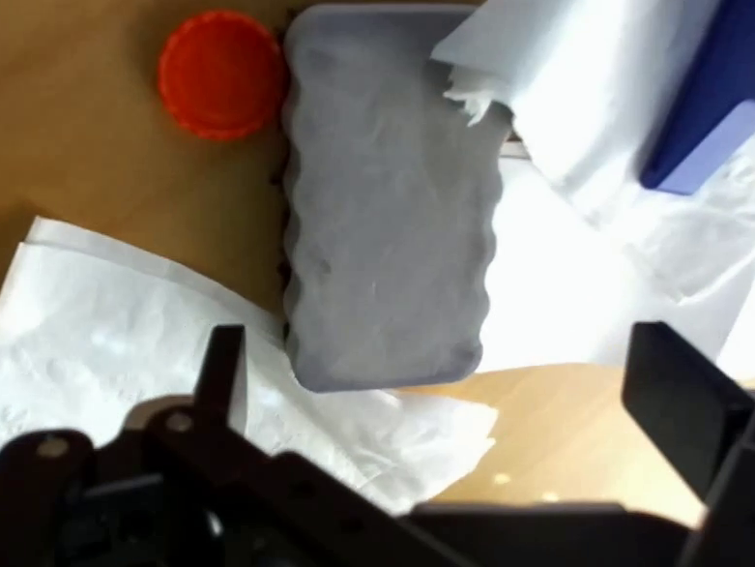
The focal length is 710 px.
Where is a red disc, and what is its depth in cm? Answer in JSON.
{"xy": [222, 74], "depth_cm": 17.6}
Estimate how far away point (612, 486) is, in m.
0.291
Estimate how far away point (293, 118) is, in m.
0.171
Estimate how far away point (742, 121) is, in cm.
18.9
